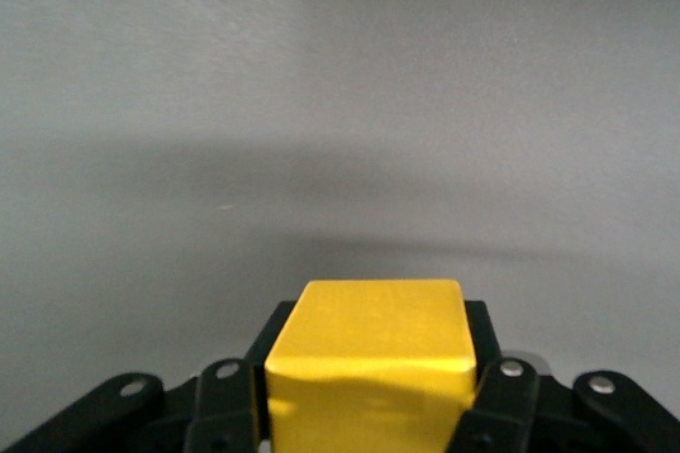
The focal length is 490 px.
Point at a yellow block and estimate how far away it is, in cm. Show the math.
Pixel: (370, 363)
Endpoints: (266, 370), (474, 370)
Span in pixels = 474 − 266 = 208 px
Real span ≈ 4.6 cm
Distance from the camera = focal length × real span / span in pixels = 490 × 4.6 / 208 = 10.8 cm
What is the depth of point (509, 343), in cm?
26.0
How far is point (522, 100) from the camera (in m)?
0.243
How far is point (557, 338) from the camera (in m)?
0.259
